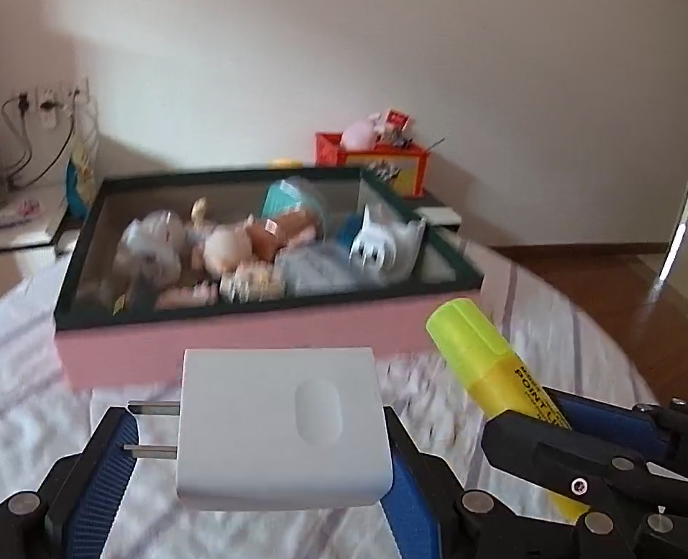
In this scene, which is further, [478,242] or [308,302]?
[478,242]

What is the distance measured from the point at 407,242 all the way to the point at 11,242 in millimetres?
1041

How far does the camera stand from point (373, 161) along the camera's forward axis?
4.426 feet

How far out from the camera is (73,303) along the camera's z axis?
234 mm

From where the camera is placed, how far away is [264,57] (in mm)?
1265

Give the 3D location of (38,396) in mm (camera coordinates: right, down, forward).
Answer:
(-186, 73, 220)

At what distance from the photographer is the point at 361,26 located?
1.320m

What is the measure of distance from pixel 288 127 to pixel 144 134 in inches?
18.71

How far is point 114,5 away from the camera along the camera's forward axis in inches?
39.62

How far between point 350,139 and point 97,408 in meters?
1.263

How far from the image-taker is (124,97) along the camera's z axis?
116.4 centimetres

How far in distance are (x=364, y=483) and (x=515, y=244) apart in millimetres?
2167

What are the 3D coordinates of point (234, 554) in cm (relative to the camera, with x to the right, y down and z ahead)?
(-4.4, 12.5, 17.0)

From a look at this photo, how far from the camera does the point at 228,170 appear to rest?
0.433 meters

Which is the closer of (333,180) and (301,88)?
(333,180)

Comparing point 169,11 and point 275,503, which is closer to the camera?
point 275,503

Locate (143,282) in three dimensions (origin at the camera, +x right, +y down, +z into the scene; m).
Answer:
(-0.150, 0.001, 0.308)

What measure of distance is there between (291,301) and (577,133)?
7.001 ft

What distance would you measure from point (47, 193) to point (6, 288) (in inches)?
13.46

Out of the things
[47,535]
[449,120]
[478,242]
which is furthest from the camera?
[478,242]

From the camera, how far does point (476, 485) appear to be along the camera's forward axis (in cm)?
22.2

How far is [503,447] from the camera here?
0.412ft

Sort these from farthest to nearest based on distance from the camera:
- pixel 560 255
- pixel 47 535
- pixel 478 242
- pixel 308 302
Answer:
pixel 560 255 > pixel 478 242 > pixel 308 302 > pixel 47 535
